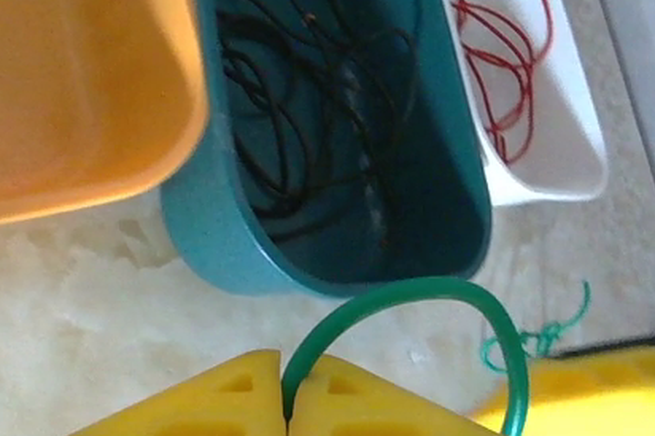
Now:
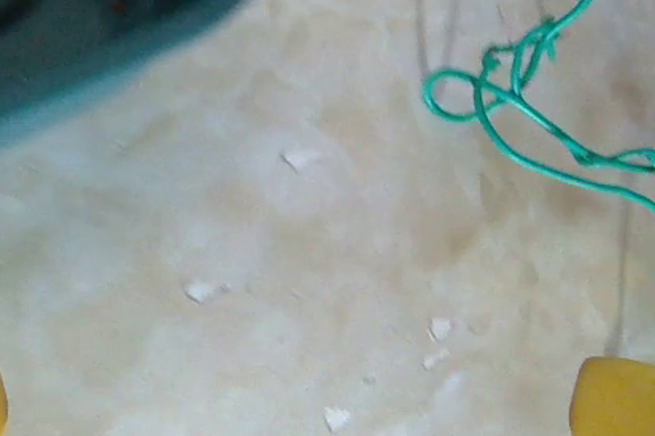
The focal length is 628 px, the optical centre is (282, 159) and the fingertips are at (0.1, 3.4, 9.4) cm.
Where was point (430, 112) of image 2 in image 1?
[480, 360]
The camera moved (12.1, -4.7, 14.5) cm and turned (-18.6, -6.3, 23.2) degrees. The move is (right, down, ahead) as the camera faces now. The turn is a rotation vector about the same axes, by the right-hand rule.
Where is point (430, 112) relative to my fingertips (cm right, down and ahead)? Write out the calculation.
Match in image 1: (480, 360)
Lens distortion: small
Without the rotation = (480, 360) rotated by (18.6, 6.3, -23.2) degrees = (575, 50)
Shift in x = 575 − 430 = 145 px
Pixels from centre = 575 − 282 = 293 px
Depth = (focal length × move right − pixels from centre × move ahead) ÷ shift = (628 × 12.1 − 293 × 14.5) ÷ 145 = (7598.8 − 4248.5) ÷ 145 = 3350.3 ÷ 145 = 23.1 cm
Right of the camera = (x − centre x) × depth ÷ focal length = (430 − 282) × 23.1 ÷ 628 = 5.4 cm
Down from the camera = (y − centre y) × depth ÷ focal length = (112 − 159) × 23.1 ÷ 628 = -1.7 cm
Offset = (right, down, depth) − fingertips = (5.4, -1.7, 23.1) − (0.1, 3.4, 9.4) = (5.3, -5.1, 13.7) cm
Would closing now pinch that exact spot? no
